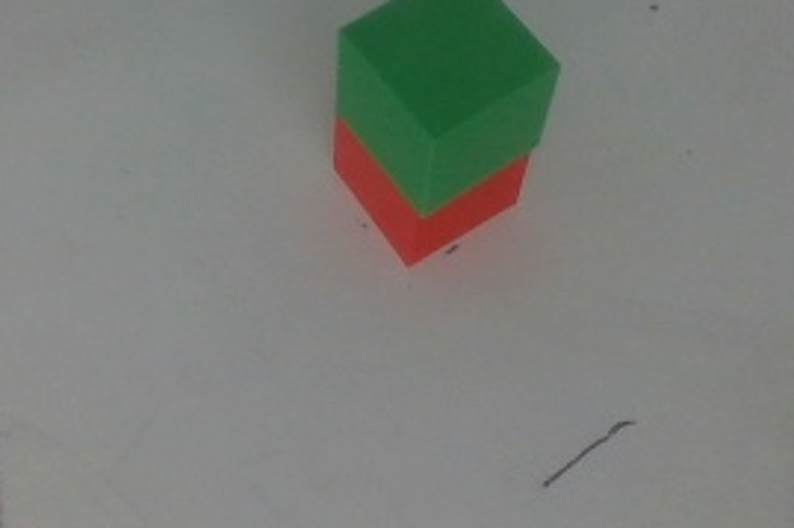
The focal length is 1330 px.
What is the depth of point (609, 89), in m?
0.521
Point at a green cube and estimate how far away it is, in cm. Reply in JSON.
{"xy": [447, 69], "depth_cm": 40.5}
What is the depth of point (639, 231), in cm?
48.7
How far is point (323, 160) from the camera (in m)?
0.503
